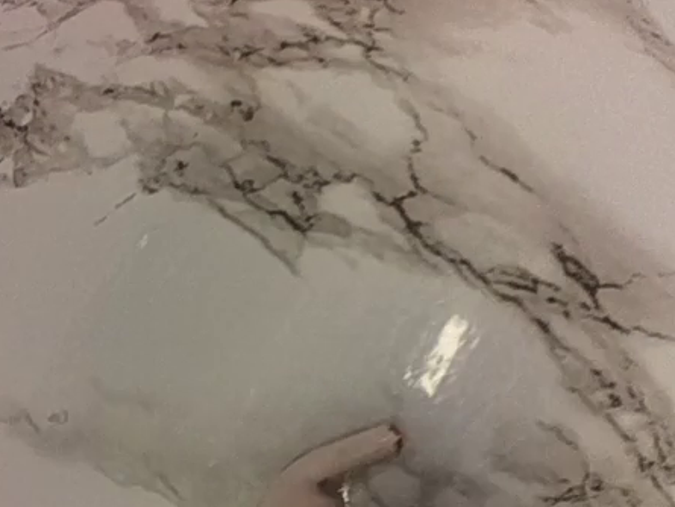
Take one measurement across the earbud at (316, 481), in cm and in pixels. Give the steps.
Physical size ~ 1.3 cm
Edge pixels: (293, 462), (343, 504)
Size in the image = sqrt((343 - 293)**2 + (504 - 462)**2) = 65 px
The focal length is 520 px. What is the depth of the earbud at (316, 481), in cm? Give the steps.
Distance from the camera = focal length * physical size / size in the image = 520 * 1.3 / 65 = 10.4 cm
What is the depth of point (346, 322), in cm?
10.7
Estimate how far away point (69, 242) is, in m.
0.129
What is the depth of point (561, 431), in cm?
9.1
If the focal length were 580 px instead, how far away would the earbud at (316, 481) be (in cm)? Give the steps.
Distance from the camera = focal length * physical size / size in the image = 580 * 1.3 / 65 = 11.6 cm
